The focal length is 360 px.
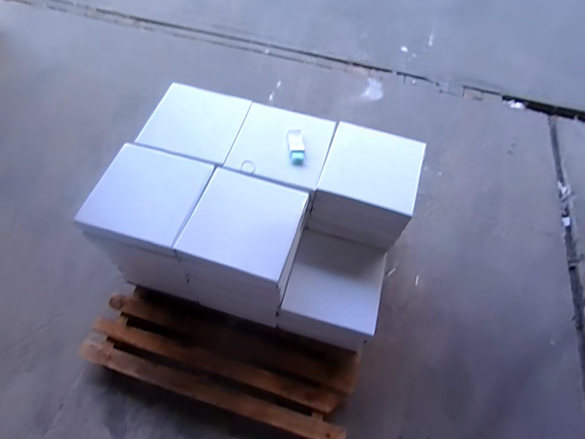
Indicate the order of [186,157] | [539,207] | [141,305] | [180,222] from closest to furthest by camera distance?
[180,222] → [186,157] → [141,305] → [539,207]

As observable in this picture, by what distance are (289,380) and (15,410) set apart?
1.033 meters

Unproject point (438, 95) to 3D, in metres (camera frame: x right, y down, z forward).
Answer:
(0.953, -0.810, 2.382)

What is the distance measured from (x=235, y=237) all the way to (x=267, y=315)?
438 mm

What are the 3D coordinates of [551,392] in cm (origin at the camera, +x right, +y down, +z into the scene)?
(104.9, 70.0, 147.5)

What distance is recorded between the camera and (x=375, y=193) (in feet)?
3.964

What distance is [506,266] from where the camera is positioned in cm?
175.2

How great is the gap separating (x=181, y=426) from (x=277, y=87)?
1.889m

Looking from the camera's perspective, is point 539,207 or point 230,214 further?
point 539,207

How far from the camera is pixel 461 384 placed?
4.797 ft

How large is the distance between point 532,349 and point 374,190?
1046 millimetres

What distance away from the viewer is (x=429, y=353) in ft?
4.964

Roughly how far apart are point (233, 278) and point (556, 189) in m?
1.917

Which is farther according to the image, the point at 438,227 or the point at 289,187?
the point at 438,227

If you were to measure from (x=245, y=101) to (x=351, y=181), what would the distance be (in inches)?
20.05

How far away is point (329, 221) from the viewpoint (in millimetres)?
1381

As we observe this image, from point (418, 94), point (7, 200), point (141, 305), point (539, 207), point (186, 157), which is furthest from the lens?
point (418, 94)

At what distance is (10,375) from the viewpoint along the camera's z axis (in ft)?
4.643

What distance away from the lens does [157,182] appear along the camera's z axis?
1164mm

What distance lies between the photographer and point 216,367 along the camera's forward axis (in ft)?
4.436

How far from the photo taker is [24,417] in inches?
53.25

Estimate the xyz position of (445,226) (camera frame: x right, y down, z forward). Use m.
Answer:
(0.767, 0.035, 1.832)

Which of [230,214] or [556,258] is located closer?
[230,214]
